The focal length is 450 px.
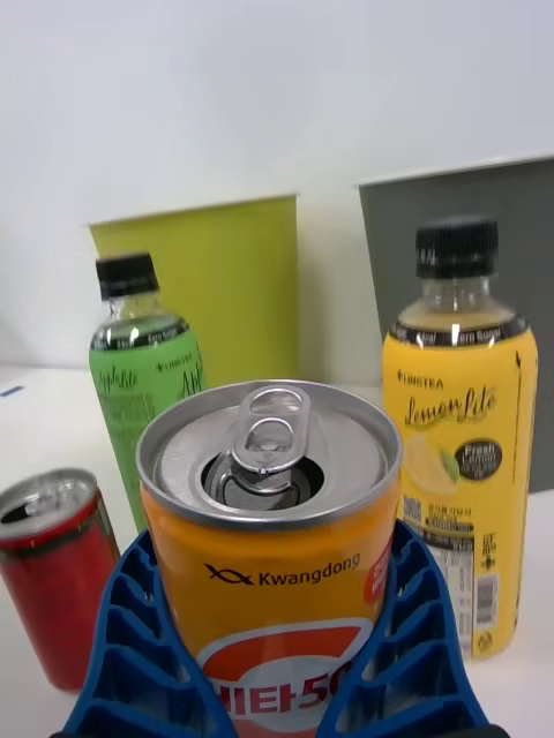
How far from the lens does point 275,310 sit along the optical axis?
414mm

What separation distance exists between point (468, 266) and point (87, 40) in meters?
0.568

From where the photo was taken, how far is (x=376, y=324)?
1.696ft

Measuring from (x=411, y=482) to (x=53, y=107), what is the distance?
639mm

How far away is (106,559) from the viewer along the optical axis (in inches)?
8.71

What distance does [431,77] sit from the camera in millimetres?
405

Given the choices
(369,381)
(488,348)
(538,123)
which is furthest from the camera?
(369,381)

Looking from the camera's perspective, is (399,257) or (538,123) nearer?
(399,257)

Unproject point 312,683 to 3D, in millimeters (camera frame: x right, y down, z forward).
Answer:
(8, 67, 96)

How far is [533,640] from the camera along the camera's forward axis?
226 millimetres

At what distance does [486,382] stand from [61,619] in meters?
0.217

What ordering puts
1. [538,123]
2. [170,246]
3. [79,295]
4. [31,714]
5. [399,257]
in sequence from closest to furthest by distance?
[31,714] → [399,257] → [170,246] → [538,123] → [79,295]

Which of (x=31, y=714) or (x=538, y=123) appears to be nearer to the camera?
(x=31, y=714)

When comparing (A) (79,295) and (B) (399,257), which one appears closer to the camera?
(B) (399,257)

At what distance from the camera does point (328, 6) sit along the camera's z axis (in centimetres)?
41.9

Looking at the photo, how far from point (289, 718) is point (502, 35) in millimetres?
487

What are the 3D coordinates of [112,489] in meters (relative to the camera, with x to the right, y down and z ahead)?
(-0.147, 0.108, 0.407)

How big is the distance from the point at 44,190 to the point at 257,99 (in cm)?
34.9

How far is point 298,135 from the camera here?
469 mm

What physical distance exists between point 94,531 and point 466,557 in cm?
17.1

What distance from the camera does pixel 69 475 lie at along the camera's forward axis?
234 mm

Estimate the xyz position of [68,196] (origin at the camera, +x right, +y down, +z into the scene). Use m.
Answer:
(-0.285, -0.239, 0.619)

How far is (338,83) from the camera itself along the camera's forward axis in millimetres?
438
